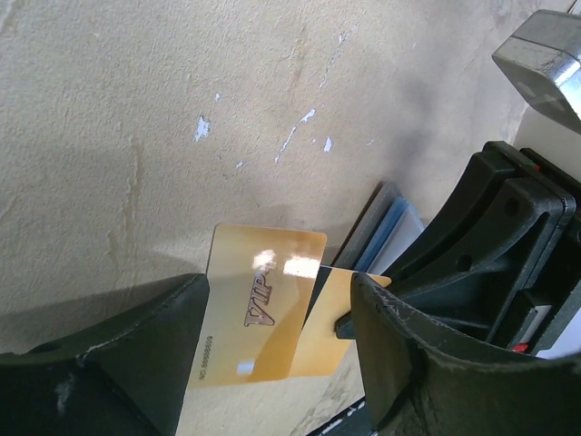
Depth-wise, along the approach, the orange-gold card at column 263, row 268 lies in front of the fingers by 15 millimeters.
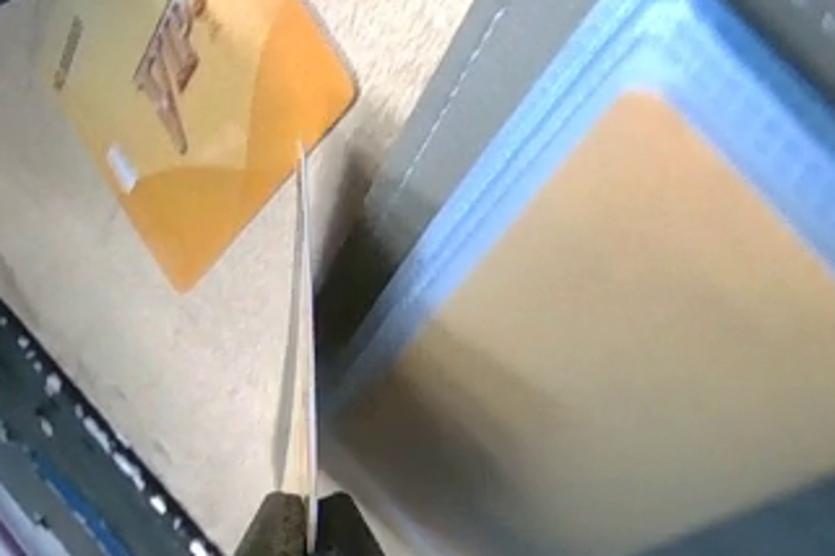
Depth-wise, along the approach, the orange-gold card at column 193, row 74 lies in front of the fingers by 58 millimeters.
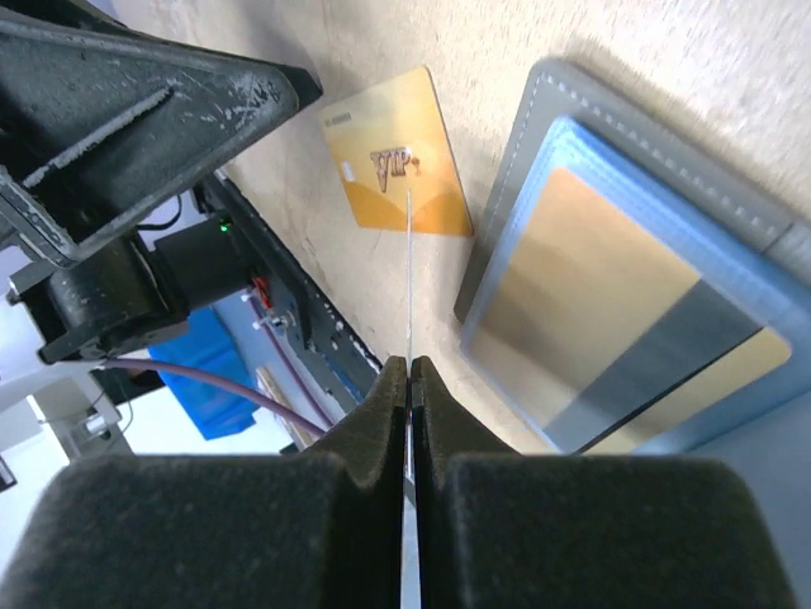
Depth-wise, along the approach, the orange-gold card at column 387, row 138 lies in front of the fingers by 78 millimeters.
